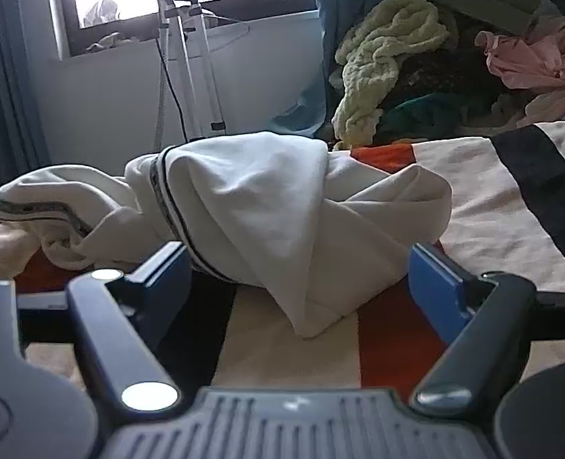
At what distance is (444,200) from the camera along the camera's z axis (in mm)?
451

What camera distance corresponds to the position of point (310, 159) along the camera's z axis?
525mm

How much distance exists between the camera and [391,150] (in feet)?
2.429

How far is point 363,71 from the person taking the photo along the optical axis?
1.416m

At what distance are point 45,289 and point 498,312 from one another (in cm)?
56.0

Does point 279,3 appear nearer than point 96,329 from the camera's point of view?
No

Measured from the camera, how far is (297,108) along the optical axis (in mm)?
1681

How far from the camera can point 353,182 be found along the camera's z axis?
497mm

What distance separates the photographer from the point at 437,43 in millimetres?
1397

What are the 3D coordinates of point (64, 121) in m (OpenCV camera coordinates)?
(-0.900, -0.415, 1.915)

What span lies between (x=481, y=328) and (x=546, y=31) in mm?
1602

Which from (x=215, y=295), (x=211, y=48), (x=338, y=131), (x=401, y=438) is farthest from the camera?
(x=211, y=48)

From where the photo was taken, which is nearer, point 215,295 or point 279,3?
point 215,295

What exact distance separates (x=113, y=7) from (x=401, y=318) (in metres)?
1.918

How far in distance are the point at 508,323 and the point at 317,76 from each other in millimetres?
1756

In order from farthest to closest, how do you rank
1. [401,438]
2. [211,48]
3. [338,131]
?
[211,48], [338,131], [401,438]

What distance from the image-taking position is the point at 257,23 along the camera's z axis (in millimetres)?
1740

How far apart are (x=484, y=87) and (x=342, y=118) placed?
0.426m

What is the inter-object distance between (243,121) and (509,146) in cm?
130.9

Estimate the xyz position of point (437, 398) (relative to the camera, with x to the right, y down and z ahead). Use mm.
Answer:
(19, 23, 61)

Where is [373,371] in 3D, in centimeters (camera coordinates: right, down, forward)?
(6.5, 10.7, 36.2)

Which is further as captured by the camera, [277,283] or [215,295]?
[215,295]

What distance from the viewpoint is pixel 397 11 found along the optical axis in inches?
59.22
